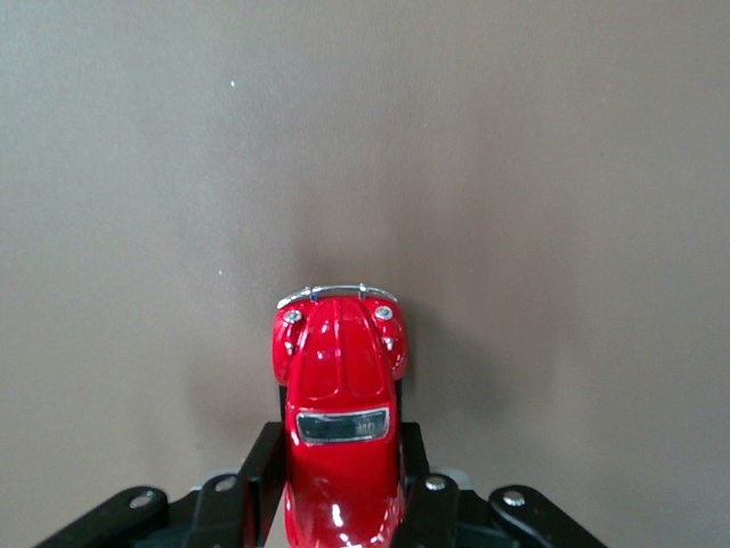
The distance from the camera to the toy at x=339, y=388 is 5.3 inches.
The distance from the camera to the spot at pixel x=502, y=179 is 6.3 inches.
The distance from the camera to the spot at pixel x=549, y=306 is 6.6 inches.
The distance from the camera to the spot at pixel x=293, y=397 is 5.3 inches.
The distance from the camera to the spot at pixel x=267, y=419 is 6.7 inches.
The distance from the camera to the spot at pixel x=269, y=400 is 6.6 inches.
